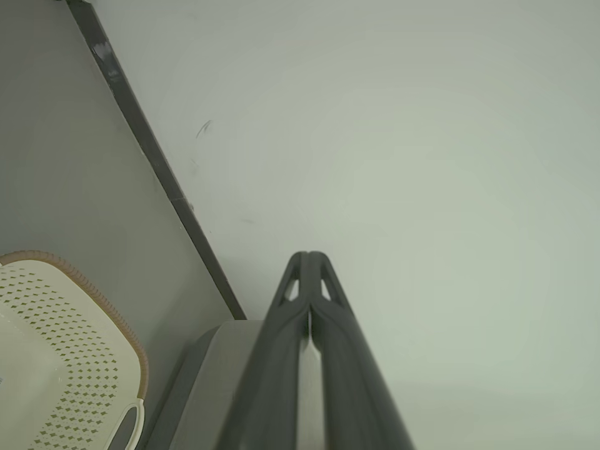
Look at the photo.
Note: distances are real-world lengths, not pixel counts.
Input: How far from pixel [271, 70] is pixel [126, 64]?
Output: 0.322 m
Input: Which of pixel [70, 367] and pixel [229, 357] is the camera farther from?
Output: pixel [229, 357]
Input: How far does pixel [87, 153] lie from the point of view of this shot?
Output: 0.673 m
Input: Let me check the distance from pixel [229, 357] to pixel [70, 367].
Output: 0.308 m
